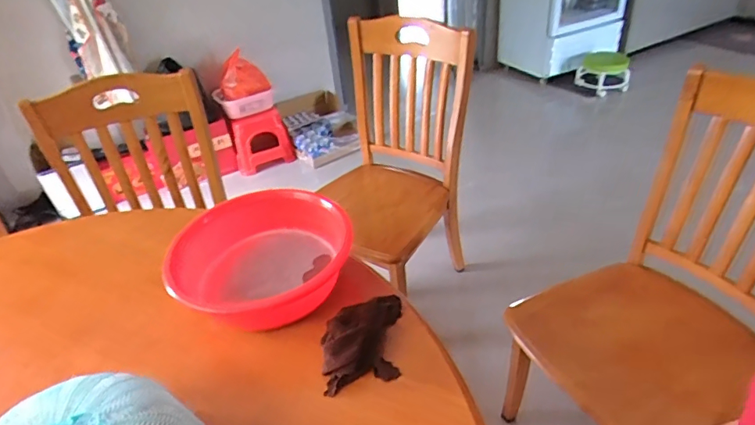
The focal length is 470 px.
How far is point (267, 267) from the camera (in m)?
0.67
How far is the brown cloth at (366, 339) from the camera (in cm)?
65.3
